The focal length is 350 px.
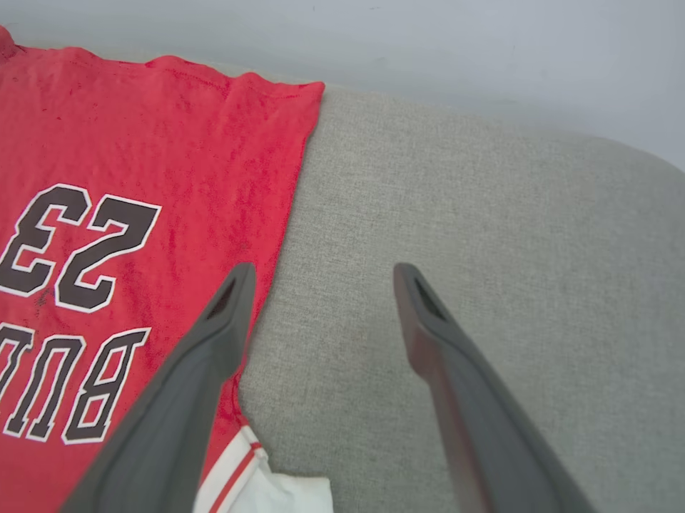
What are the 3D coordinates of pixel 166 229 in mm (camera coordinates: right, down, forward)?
(-122, -19, 235)

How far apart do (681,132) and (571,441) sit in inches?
17.75

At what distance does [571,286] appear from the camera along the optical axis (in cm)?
25.1

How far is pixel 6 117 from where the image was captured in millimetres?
263

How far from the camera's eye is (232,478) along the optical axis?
0.17m

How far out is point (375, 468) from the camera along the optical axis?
198 mm

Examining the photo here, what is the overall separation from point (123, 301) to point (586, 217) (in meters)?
0.34

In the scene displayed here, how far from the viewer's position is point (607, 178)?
298 millimetres

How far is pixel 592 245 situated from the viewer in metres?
0.27

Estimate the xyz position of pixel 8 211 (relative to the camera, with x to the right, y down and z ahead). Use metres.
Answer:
(-0.240, -0.032, 0.229)

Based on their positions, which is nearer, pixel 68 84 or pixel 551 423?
pixel 551 423

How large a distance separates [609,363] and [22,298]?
38.3 cm

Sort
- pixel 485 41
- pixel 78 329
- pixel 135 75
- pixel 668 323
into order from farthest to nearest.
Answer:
pixel 485 41, pixel 135 75, pixel 668 323, pixel 78 329

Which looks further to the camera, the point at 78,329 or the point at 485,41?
the point at 485,41

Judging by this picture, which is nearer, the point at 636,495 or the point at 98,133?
the point at 636,495

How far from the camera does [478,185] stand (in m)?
0.28

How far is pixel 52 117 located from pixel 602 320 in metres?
0.45

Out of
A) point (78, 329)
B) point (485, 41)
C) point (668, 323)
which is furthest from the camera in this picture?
point (485, 41)

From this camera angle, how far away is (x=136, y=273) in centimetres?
22.0

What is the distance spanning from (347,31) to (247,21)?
0.409ft

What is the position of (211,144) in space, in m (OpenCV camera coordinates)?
(-0.103, -0.088, 0.268)

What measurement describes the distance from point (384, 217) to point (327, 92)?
138 millimetres

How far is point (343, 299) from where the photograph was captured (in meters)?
0.23
